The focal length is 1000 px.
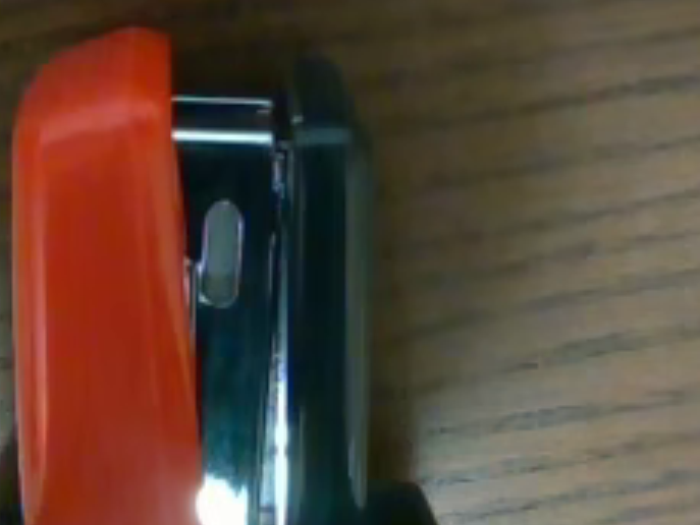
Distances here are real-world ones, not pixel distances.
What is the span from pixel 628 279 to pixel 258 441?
0.04m

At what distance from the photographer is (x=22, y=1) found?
2.87 inches

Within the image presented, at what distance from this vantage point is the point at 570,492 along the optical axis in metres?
0.10

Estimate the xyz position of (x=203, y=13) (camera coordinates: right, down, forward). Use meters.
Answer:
(-0.012, -0.019, 0.076)

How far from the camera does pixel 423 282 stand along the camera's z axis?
0.09 m

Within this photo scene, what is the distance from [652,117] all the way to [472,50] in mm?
17

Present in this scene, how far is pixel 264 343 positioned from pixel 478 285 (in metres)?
0.03

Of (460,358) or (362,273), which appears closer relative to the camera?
(362,273)

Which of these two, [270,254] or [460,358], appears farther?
[460,358]

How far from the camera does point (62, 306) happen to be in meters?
0.06

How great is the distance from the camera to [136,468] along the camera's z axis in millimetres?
66

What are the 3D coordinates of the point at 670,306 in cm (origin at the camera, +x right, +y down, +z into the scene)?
(2.9, 0.4, 9.6)

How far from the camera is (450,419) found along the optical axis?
9.9 cm

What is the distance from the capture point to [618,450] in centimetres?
10.4

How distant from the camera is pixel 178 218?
6.6 cm

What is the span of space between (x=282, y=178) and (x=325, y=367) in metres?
0.01

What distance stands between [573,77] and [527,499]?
44mm

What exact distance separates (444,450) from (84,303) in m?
0.05

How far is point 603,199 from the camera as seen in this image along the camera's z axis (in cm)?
9.0

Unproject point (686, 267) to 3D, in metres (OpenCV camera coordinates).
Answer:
(0.029, 0.000, 0.095)
